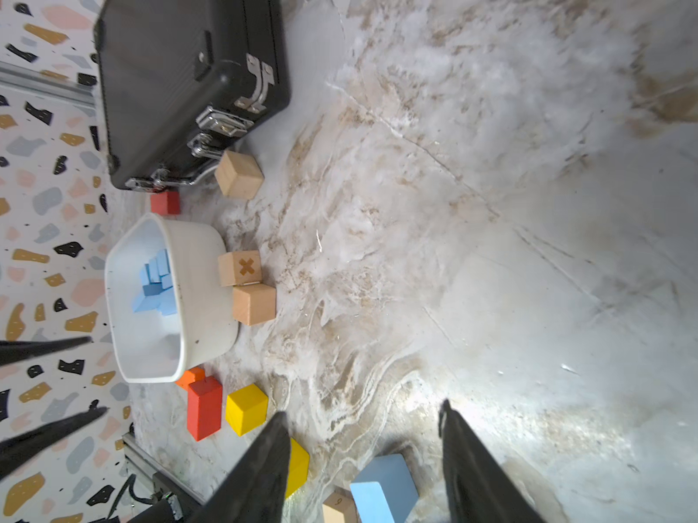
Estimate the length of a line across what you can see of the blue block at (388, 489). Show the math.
Physical size: about 4.2 cm
Edges: (354, 501), (413, 482)
Size in the image = sqrt((413 - 354)^2 + (501 - 482)^2) = 62 px
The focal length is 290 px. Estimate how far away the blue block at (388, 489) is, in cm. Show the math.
Distance = focal length * physical size / size in the image = 290 * 4.2 / 62 = 19.6 cm
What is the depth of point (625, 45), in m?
0.129
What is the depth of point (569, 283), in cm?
14.7
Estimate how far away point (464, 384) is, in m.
0.182
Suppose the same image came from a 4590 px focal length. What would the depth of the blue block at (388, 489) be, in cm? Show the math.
Distance = focal length * physical size / size in the image = 4590 * 4.2 / 62 = 310.9 cm
